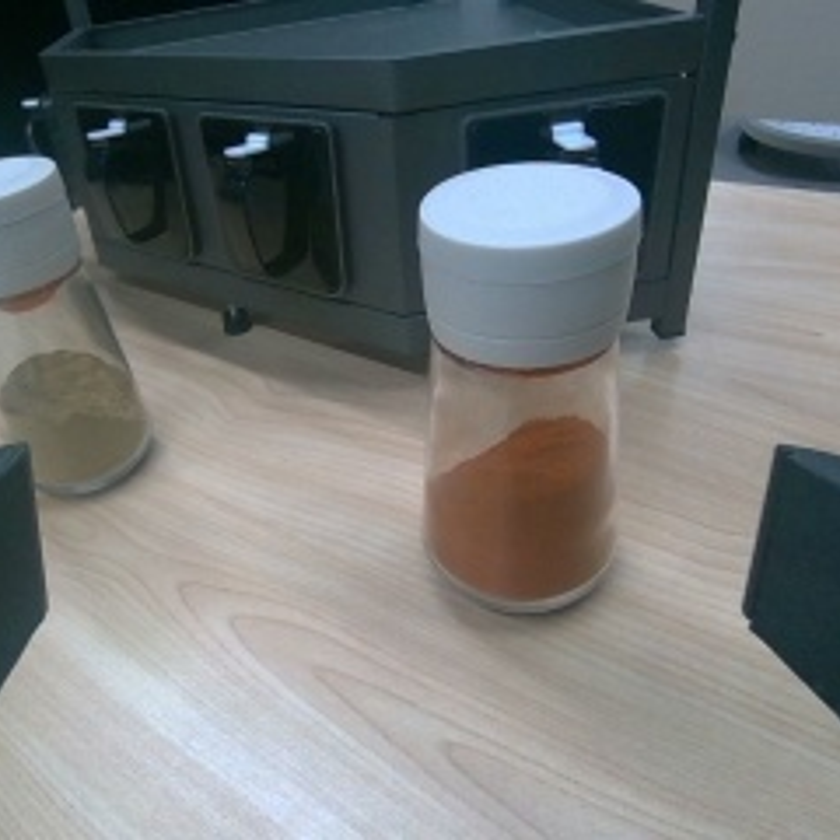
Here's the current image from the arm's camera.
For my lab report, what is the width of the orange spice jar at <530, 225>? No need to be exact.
About 5 centimeters

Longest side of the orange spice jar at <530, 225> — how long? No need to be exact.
About 14 centimeters

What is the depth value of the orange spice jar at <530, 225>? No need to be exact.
About 20 centimeters

